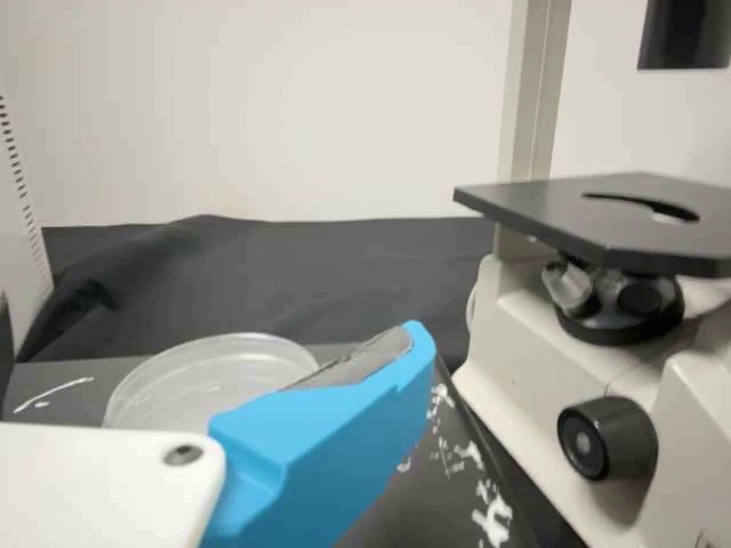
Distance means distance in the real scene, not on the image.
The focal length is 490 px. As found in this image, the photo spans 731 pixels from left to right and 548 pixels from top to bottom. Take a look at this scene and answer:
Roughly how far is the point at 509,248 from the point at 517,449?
0.475 ft

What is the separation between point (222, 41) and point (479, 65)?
440 millimetres

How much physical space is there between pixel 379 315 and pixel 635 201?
11.87 inches

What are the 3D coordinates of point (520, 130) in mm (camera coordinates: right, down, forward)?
(128, -118, 416)

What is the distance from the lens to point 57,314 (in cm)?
54.9

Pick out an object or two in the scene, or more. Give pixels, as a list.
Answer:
- dish (211, 371)

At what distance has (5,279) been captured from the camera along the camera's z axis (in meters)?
0.49

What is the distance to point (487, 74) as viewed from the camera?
0.87 metres

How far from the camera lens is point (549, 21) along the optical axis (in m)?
0.39

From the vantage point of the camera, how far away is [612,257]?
0.23 meters

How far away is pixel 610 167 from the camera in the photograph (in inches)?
34.48

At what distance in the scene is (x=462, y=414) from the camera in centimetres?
22.6

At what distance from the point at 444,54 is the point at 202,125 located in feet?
1.46

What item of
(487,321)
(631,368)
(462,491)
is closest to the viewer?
(462,491)

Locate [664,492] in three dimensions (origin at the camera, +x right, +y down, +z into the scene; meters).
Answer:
(0.148, 0.110, 0.250)

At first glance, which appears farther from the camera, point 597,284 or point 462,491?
point 597,284

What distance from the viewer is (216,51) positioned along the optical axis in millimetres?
856

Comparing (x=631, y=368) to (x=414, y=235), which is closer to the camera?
(x=631, y=368)
